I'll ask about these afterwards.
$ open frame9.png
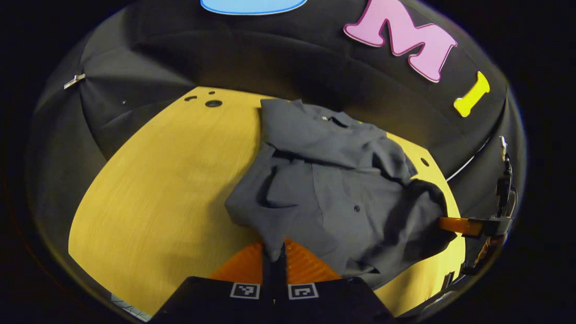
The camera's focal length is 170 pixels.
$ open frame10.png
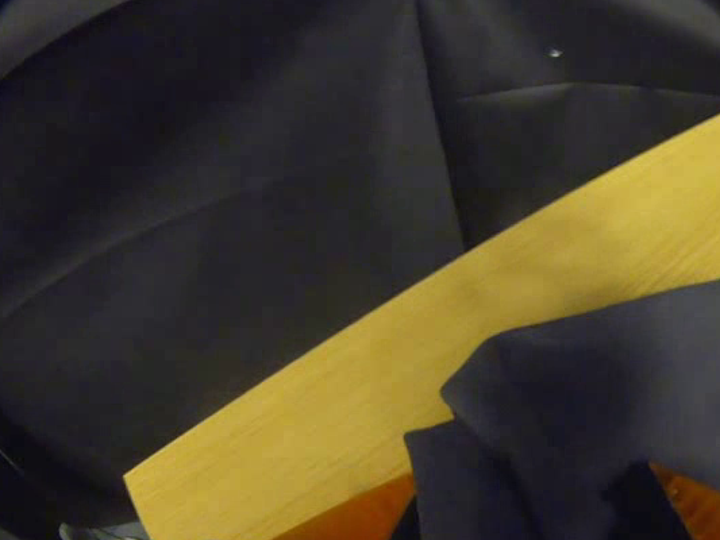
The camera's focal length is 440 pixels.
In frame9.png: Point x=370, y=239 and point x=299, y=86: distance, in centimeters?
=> roughly 50.0cm
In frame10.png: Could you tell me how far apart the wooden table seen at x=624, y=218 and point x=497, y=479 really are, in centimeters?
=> roughly 16.2cm
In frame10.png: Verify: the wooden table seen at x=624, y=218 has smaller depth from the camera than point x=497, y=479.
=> no
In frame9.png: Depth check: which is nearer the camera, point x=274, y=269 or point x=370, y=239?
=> point x=274, y=269
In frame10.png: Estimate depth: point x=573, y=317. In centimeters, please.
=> roughly 15.0cm
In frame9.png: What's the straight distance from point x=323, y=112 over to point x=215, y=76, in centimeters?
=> roughly 39.5cm
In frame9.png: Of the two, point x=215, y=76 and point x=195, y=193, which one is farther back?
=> point x=215, y=76
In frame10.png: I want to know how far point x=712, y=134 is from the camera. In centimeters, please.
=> roughly 23.3cm
